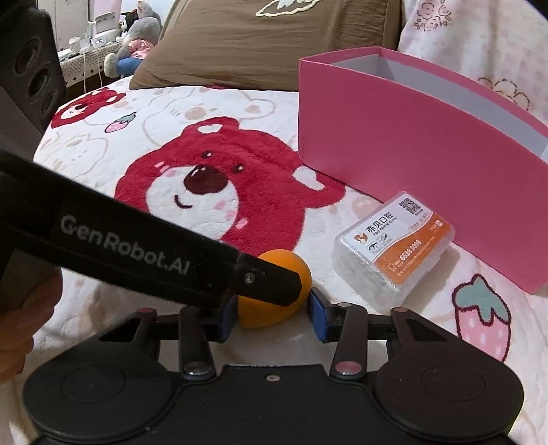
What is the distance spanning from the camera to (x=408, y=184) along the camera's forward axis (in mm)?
185

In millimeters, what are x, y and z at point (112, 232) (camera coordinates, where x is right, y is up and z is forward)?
(-45, 1, 62)

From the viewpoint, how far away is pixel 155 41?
840mm

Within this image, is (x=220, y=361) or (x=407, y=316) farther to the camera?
(x=220, y=361)

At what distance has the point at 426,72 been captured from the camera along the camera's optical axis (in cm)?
24.3

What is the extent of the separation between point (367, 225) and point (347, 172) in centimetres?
8.0

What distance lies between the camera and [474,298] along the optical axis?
14.5 centimetres

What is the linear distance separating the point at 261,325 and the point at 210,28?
0.596 meters

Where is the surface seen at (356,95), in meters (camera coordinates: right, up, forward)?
(0.064, 0.108, 0.165)

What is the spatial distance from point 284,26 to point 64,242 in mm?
476

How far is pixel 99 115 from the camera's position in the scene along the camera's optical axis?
416mm

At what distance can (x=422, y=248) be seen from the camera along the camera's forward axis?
14.8 cm

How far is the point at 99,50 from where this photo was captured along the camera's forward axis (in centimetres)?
75.7

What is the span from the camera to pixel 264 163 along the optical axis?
0.256m

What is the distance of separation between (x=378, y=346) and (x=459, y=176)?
5.21 inches

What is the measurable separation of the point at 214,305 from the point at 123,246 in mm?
41

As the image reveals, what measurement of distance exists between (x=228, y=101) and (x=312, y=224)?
296mm

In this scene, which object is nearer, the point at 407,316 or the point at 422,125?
the point at 407,316

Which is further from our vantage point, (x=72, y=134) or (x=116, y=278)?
(x=72, y=134)

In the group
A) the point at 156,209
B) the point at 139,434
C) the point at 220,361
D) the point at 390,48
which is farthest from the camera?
the point at 390,48

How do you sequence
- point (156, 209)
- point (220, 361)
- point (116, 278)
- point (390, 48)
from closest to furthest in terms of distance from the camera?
point (116, 278)
point (220, 361)
point (156, 209)
point (390, 48)

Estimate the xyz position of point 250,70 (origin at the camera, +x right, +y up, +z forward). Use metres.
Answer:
(-0.039, 0.301, 0.387)

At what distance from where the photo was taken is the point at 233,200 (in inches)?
8.61
